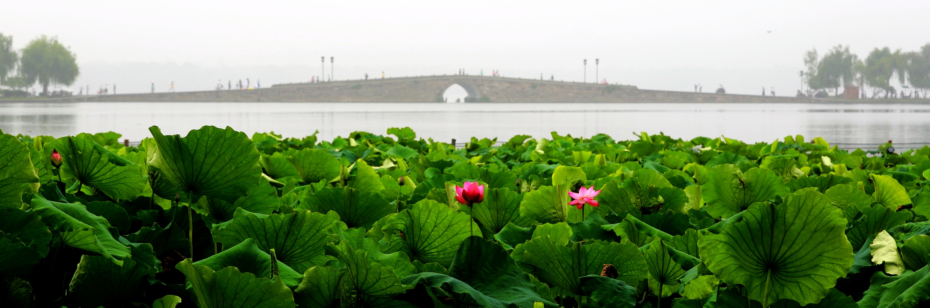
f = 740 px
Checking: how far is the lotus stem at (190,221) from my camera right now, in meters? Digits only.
2.73
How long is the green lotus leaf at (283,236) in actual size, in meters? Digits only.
0.45
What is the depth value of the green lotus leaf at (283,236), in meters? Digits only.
2.71
